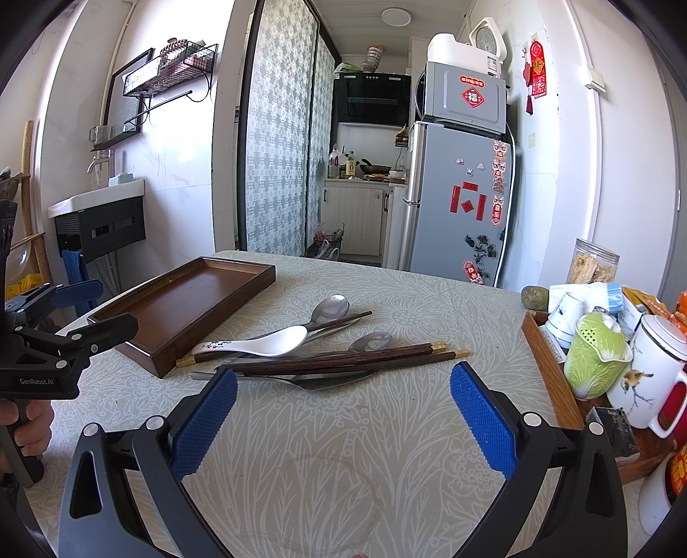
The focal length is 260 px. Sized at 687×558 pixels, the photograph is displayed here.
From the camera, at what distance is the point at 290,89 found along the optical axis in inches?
46.95

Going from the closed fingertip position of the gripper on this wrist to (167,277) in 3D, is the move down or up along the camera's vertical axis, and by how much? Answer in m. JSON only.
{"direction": "up", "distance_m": 0.057}

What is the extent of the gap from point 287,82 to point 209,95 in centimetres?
76.5

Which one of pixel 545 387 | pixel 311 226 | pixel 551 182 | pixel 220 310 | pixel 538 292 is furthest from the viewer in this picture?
pixel 311 226

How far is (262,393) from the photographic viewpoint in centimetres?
21.6

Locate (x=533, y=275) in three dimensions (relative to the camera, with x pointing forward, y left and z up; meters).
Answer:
(0.711, -0.637, 0.047)

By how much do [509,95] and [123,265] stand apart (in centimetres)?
196.8

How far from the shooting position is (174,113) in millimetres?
643

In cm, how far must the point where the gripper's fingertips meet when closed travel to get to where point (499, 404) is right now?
7.8

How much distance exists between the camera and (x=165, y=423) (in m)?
0.060

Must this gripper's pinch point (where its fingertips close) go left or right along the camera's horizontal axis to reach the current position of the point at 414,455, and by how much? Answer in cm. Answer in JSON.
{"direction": "right", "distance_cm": 5.2}

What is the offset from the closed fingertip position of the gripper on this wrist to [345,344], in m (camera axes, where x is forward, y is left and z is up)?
(0.166, -0.003, -0.026)

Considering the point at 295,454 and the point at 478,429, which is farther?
the point at 295,454

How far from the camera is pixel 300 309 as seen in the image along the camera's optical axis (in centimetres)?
36.3

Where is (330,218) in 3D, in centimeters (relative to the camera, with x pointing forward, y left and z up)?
(225.9, 10.7, 62.2)

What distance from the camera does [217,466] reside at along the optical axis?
0.141 metres

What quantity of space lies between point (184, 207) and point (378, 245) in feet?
5.765

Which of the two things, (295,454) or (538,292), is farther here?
(538,292)

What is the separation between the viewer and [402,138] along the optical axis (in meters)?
1.961

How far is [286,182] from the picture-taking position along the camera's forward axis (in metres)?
1.450

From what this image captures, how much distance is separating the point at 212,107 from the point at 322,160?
1622 mm

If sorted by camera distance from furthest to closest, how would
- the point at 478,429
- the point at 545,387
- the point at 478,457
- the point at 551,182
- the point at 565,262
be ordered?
the point at 565,262 > the point at 551,182 > the point at 545,387 > the point at 478,457 > the point at 478,429

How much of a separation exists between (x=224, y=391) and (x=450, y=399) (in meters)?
0.202

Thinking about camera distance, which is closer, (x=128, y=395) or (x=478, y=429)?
(x=478, y=429)

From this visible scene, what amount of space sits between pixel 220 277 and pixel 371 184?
1.939 metres

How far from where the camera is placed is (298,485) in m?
0.139

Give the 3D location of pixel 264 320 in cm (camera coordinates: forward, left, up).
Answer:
(33.2, 10.1, -4.0)
